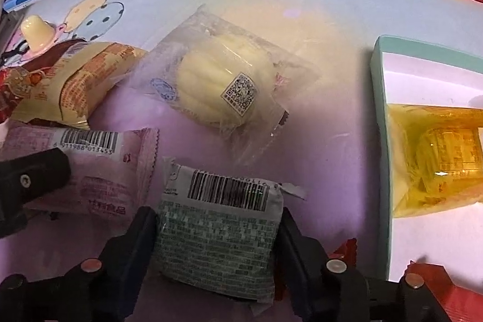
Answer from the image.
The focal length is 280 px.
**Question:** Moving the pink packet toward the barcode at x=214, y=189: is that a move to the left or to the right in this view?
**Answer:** right

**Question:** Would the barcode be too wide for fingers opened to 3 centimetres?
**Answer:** nope

